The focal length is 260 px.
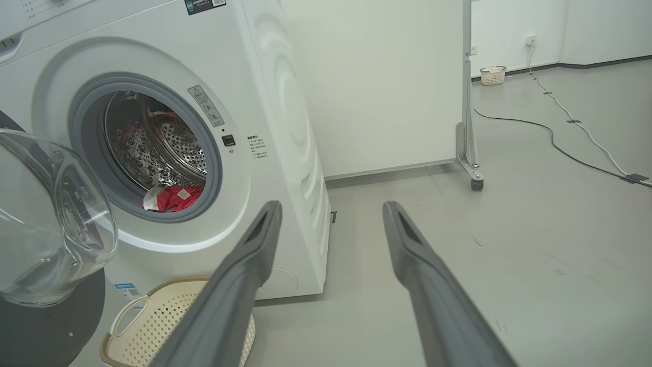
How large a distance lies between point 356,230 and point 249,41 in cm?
64.4

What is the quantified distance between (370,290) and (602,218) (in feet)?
2.166

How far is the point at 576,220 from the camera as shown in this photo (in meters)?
0.685

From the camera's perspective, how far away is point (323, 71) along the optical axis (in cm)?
93.2

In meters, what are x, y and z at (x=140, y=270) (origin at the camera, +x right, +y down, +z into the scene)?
(-0.485, 0.225, 0.639)

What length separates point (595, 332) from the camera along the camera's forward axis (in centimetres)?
42.6

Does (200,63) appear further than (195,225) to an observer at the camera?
No

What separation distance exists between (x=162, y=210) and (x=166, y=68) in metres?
0.325

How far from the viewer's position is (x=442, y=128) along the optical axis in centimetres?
96.3

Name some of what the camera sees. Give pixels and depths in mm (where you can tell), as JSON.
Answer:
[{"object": "small blue sticker", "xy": [125, 288], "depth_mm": 676}, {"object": "black sticker", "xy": [203, 2]}]

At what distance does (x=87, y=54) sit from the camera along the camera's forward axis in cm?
42.9

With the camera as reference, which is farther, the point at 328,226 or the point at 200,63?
the point at 328,226

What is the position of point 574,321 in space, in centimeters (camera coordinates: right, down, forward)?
(47.1, 26.1, 45.3)

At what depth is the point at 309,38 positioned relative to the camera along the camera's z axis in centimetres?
89.6

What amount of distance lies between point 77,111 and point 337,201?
2.791ft

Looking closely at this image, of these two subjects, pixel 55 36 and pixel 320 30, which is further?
pixel 320 30

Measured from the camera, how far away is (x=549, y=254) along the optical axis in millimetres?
609

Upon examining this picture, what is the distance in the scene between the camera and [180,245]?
2.006 feet
